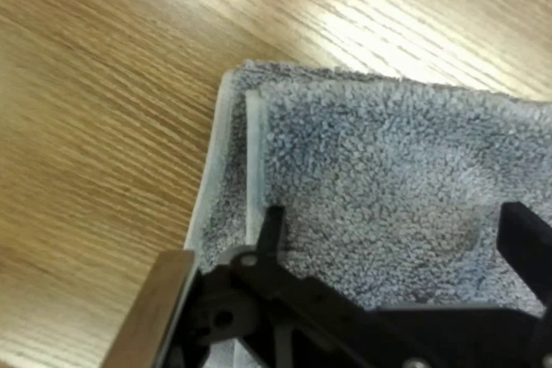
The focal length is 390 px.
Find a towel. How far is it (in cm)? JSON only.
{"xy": [391, 159], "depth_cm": 16.9}
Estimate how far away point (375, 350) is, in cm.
7.4
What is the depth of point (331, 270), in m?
0.174
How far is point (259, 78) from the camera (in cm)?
16.2
